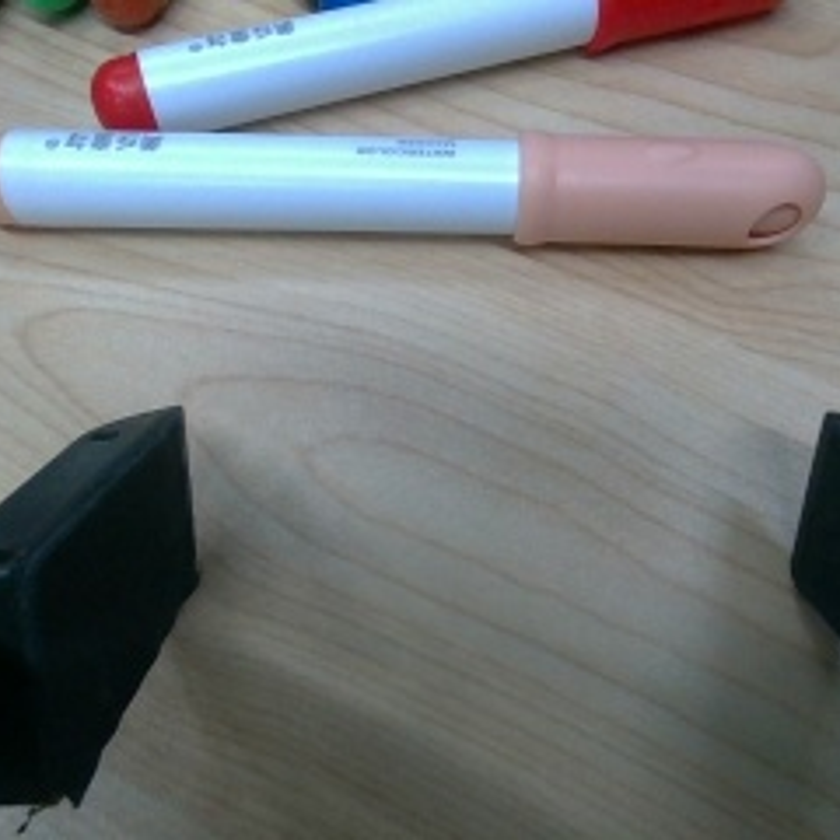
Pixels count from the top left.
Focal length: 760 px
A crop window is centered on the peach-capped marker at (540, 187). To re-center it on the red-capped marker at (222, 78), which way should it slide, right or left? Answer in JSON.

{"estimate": "left"}

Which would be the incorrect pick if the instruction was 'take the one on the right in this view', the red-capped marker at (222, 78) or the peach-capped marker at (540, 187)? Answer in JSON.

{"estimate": "the red-capped marker"}

